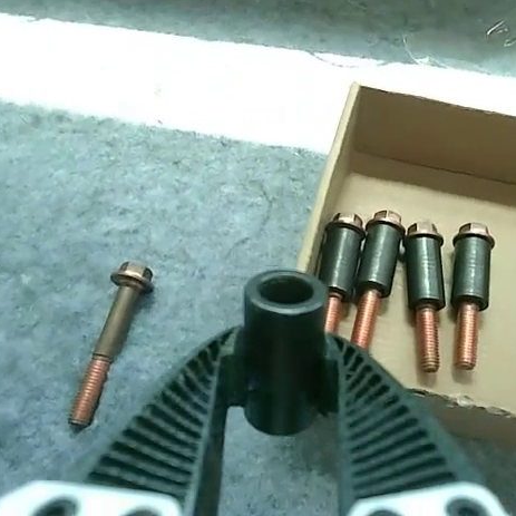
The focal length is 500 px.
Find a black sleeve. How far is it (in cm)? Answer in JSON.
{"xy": [283, 338], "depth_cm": 10.6}
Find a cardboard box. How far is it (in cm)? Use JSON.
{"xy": [475, 148], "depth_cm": 28.2}
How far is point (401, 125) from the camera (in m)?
0.280
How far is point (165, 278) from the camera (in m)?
0.254
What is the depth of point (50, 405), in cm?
21.8
